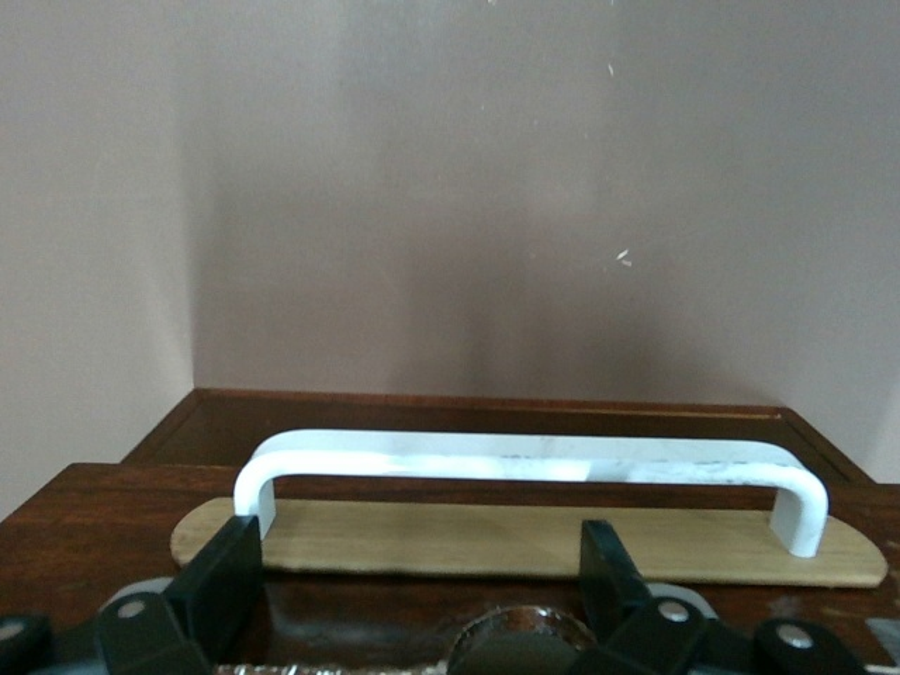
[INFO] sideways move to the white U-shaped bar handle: Left: 0.027 m.
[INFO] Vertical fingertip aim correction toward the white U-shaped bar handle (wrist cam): Up.
